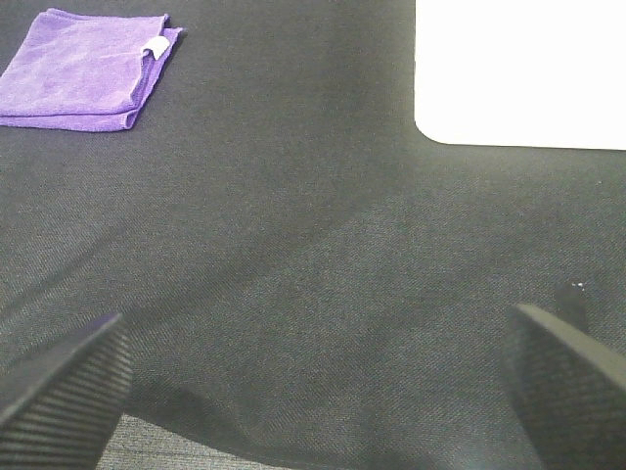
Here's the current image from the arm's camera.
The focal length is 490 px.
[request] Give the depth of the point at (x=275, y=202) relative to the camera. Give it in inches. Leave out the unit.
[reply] 15.7
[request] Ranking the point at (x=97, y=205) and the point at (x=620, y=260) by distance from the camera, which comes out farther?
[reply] point at (x=97, y=205)
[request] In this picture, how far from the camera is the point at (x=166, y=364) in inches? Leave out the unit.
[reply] 13.0
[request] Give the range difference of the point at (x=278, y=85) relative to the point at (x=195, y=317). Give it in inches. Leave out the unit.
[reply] 5.0
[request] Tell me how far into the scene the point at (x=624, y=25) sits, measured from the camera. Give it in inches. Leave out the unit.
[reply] 18.9
